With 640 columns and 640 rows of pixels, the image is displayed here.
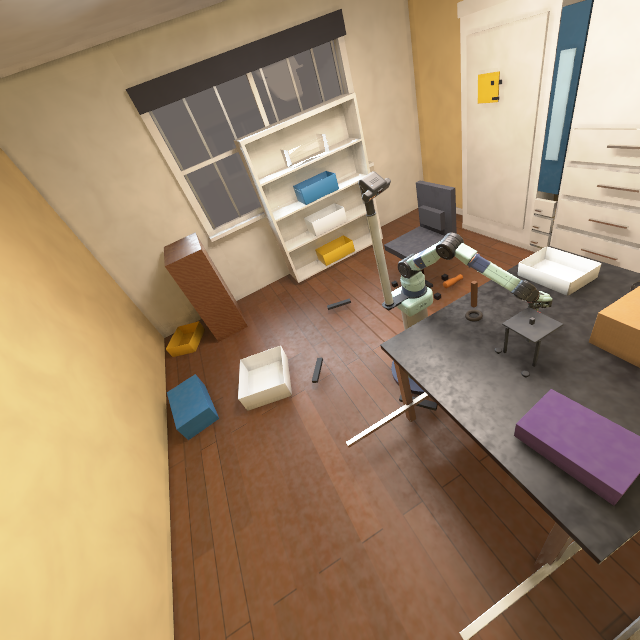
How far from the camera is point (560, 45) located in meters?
2.162

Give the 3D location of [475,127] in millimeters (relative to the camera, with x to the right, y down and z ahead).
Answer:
(1517, -1878, 3031)

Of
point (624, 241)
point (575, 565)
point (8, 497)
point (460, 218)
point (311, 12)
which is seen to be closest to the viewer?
point (8, 497)

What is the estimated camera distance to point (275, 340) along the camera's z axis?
3.329 meters

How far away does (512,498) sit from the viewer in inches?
66.67

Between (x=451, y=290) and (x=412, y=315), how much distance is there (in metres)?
1.371

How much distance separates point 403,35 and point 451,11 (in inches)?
25.07

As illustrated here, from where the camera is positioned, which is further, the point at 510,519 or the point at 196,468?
the point at 196,468

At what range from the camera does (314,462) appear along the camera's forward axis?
2.182m

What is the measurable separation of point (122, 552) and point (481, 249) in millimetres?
3919

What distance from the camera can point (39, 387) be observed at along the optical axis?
5.579 feet

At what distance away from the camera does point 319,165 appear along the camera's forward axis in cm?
366.1

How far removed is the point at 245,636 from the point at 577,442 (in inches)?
71.94

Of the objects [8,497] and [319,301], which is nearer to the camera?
[8,497]

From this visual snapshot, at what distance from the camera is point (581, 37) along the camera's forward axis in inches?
80.54

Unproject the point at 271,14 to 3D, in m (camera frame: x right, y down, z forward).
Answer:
(-0.458, -2.882, 2.930)

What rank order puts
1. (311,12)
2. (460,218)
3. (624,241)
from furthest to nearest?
1. (460,218)
2. (311,12)
3. (624,241)

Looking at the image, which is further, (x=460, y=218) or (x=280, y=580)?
(x=460, y=218)

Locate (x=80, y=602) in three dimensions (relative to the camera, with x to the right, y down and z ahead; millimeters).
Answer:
(-1012, 1194, 1313)

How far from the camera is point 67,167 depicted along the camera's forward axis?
286.8 centimetres

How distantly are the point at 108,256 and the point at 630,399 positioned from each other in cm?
420.3

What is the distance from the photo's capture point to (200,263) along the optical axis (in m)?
3.102

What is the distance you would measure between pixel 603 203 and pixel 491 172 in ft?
3.392
